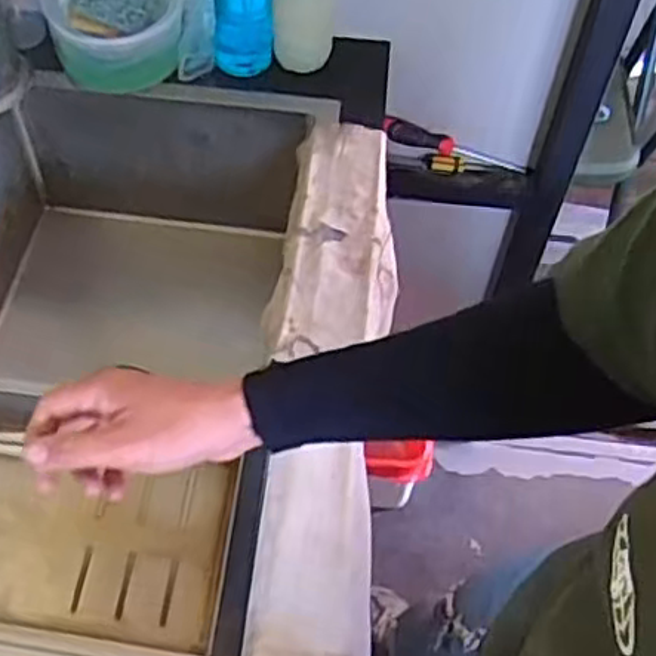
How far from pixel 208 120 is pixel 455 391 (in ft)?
1.73

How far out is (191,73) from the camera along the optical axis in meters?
0.90

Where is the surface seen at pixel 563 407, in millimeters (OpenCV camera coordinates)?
(138, 45, 525)

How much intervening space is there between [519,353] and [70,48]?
58.9cm

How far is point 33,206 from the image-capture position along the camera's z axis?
3.261 ft

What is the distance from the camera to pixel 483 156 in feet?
3.82

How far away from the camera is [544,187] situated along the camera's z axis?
3.855 ft

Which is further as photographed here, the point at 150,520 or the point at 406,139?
the point at 406,139

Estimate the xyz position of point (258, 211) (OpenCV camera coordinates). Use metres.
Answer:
(-0.086, -0.145, 1.044)

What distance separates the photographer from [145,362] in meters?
1.28

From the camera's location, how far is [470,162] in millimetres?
1161

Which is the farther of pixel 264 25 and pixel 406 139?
pixel 406 139

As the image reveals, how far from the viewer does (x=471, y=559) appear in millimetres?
1600

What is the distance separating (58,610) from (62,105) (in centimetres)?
54.2

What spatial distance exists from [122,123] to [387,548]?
95.6 centimetres

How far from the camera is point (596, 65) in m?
1.03

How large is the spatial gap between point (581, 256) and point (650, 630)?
19.9 cm

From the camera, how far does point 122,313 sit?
121.3 cm

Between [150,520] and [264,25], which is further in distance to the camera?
[264,25]

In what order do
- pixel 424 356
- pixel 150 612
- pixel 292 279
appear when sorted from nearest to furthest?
1. pixel 424 356
2. pixel 150 612
3. pixel 292 279

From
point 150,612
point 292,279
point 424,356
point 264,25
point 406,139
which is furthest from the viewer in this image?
point 406,139

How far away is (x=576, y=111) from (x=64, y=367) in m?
0.81

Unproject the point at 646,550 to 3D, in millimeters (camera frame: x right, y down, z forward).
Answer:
(105, 72, 304)
